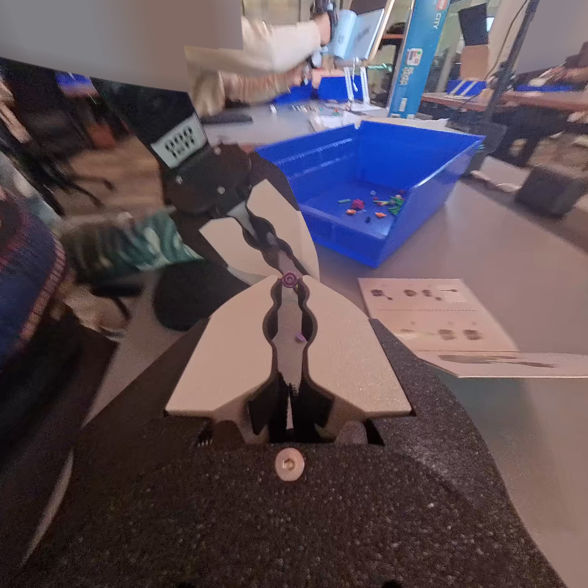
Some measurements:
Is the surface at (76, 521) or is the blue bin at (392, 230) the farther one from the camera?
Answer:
Between the surface at (76, 521) and the blue bin at (392, 230), the one lying at greater depth is the blue bin at (392, 230).
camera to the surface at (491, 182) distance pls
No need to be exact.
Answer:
From where the picture was taken, the surface at (491, 182) is about 50 cm away.
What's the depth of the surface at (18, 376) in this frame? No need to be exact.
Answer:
From the viewpoint of this photo, the surface at (18, 376) is 17 cm away.
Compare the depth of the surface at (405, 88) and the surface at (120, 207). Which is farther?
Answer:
When the surface at (405, 88) and the surface at (120, 207) are compared by camera distance, the farther is the surface at (120, 207).
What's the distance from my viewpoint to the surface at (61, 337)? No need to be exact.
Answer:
The surface at (61, 337) appears at a camera distance of 20 cm.
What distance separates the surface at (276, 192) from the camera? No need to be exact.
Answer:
The surface at (276, 192) has a depth from the camera of 19 cm.
